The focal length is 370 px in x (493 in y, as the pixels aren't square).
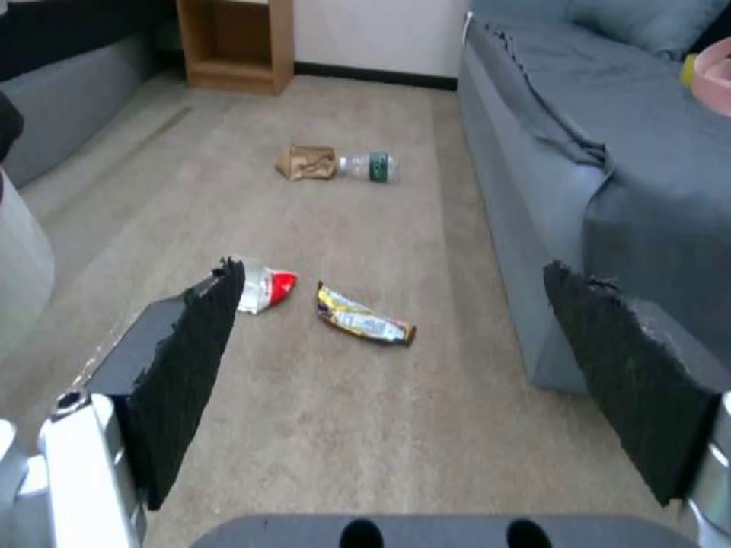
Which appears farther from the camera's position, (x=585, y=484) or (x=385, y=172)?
(x=385, y=172)

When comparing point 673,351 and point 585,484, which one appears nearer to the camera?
point 673,351

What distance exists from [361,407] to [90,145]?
1.149 m

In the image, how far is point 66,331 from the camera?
654 millimetres

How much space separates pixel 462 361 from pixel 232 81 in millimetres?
1430

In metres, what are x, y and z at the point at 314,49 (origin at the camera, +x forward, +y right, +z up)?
(1.828, -0.263, 0.841)

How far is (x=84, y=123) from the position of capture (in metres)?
1.158

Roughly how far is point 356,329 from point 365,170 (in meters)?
0.535

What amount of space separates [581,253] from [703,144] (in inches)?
10.32

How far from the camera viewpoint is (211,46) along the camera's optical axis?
5.740ft

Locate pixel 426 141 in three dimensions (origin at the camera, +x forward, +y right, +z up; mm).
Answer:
(1377, 221, 373)

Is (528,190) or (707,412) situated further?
(528,190)

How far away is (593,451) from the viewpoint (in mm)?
561

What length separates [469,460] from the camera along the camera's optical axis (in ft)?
1.771

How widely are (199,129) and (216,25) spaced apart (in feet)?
2.296

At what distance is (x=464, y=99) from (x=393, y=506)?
1287mm

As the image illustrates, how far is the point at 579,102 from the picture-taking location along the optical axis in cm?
64.6

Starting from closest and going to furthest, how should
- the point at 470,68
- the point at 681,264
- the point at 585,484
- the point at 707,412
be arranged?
the point at 707,412 < the point at 681,264 < the point at 585,484 < the point at 470,68

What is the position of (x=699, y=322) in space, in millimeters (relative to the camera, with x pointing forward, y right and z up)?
(464, 421, -46)

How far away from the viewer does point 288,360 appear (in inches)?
25.41

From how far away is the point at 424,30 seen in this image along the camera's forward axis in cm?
175.4

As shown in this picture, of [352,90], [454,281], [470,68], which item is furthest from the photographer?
[352,90]

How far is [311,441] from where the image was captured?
0.546m
